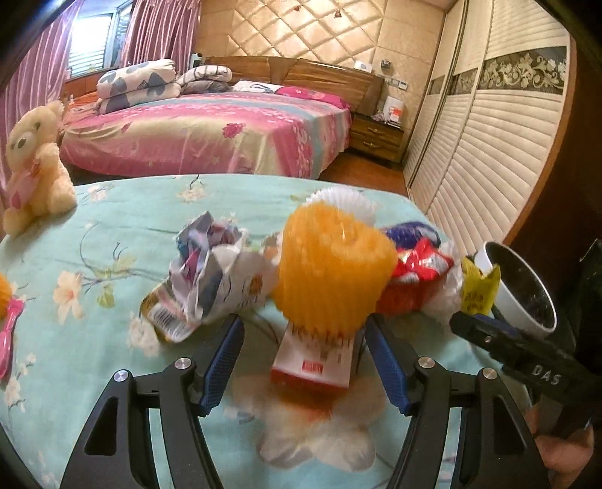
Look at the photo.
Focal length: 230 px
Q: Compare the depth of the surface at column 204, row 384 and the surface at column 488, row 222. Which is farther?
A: the surface at column 488, row 222
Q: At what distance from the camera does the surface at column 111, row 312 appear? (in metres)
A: ~0.15 m
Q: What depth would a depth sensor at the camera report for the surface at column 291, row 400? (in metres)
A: ~0.14 m
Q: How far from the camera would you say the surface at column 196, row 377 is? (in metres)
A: ~0.07 m
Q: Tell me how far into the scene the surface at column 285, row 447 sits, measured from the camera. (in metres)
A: ~0.11 m
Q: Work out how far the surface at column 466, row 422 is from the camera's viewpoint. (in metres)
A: ~0.05 m
